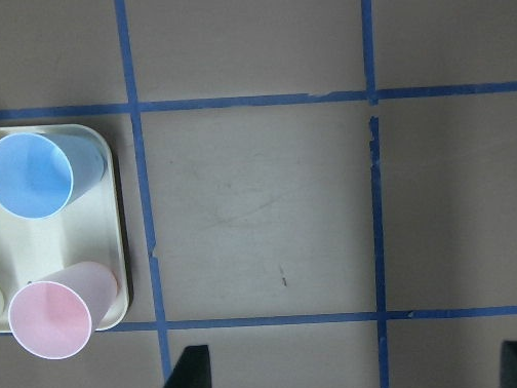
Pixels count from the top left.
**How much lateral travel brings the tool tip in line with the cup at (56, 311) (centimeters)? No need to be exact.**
left: 28 centimeters

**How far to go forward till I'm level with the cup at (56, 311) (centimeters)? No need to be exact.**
about 31 centimeters

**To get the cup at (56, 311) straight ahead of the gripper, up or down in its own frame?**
down

